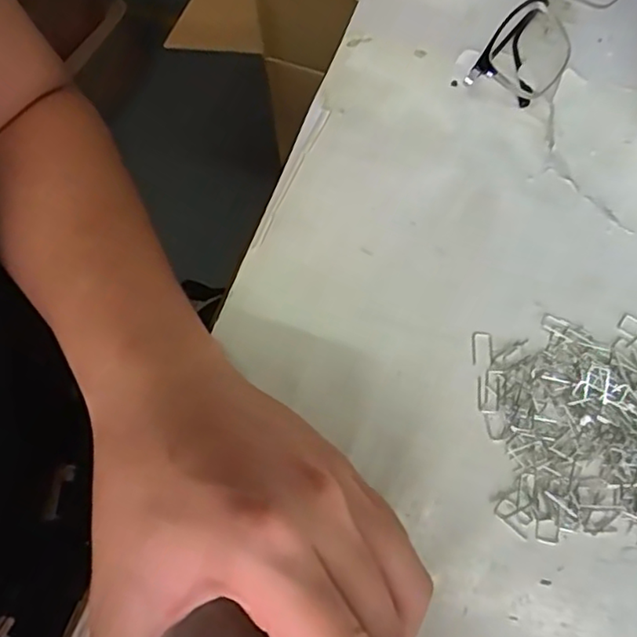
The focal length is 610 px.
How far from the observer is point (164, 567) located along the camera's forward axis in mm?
190

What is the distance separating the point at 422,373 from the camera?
10.57 inches

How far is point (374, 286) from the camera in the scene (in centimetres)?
28.6

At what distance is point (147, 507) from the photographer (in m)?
0.196

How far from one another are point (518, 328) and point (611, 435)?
5.7 centimetres

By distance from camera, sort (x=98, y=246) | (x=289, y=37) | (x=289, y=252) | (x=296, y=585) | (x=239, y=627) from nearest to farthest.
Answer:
(x=296, y=585) → (x=239, y=627) → (x=98, y=246) → (x=289, y=252) → (x=289, y=37)

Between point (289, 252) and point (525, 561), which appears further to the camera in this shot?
point (289, 252)

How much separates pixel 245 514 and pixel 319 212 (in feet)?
0.544

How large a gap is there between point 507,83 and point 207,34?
528 millimetres

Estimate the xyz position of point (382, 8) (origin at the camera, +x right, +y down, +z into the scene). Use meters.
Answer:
(0.038, -0.185, 0.352)

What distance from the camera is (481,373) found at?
267mm

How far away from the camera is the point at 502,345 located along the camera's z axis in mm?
272

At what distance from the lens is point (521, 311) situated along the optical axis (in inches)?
10.89

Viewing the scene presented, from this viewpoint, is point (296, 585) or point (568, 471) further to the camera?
point (568, 471)

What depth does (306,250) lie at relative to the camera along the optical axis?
296 millimetres

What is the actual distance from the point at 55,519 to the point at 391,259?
0.827ft

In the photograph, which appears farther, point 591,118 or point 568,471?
point 591,118

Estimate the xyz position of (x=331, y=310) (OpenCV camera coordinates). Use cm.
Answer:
(0.6, -0.4, 28.3)

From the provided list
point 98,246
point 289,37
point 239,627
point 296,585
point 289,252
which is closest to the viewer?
point 296,585

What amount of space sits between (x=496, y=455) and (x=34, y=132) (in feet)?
0.847

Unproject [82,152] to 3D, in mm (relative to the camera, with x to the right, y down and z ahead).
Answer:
(-118, -84, 304)

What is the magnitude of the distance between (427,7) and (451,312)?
19.7 centimetres

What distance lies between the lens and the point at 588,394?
25.7cm
